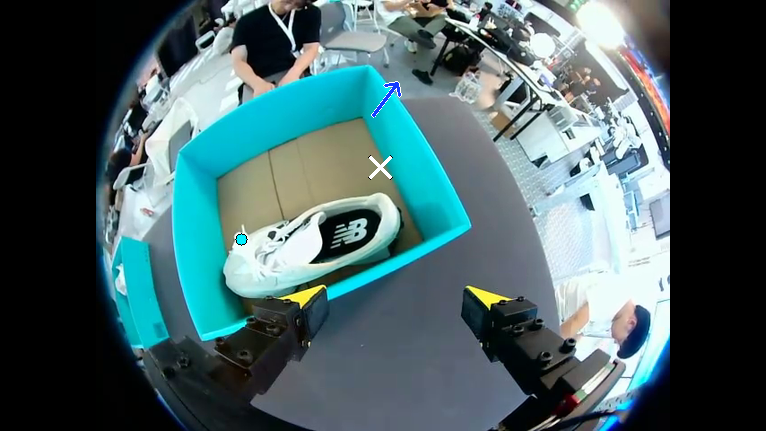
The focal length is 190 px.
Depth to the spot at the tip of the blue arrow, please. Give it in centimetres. Around 147 centimeters
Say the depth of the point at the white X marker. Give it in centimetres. Around 34 centimeters
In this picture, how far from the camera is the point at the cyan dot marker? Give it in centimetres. Around 19 centimeters
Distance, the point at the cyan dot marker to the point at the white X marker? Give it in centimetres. Around 27 centimeters
